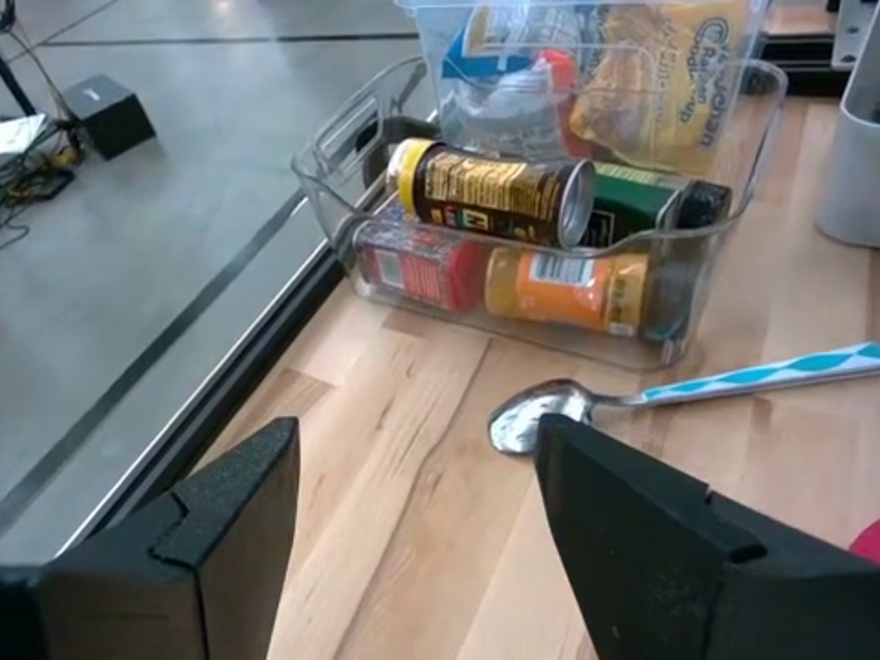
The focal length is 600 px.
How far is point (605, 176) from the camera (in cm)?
36.4
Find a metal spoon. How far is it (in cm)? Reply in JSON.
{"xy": [556, 395], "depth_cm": 33.4}
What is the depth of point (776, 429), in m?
0.292
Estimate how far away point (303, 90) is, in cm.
293.4
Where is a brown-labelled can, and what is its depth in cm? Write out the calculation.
Location: (508, 198)
Opposite edges: (388, 179), (591, 207)
Span in the image = √((591 − 388)² + (207 − 179)²) = 205 px
Physical span ≈ 12.4 cm
Depth = focal length × physical span / span in the image = 600 × 12.4 / 205 = 36.3 cm
